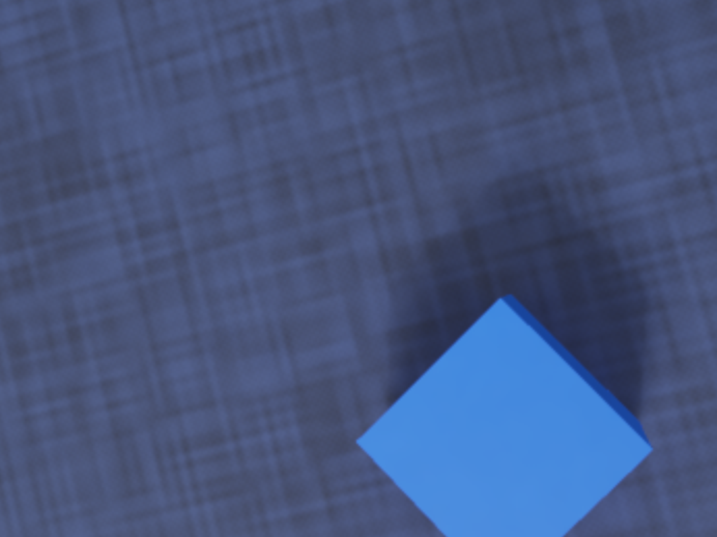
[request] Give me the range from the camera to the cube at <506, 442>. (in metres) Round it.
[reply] Depth: 0.19 m.
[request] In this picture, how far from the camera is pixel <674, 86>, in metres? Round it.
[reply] About 0.22 m from the camera.
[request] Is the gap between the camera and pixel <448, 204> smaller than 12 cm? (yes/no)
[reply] No.
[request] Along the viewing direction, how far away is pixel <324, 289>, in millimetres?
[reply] Close to 236 mm.
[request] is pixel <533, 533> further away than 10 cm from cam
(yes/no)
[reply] Yes.
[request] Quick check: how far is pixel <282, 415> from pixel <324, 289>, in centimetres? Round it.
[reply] Roughly 3 cm in a straight line.
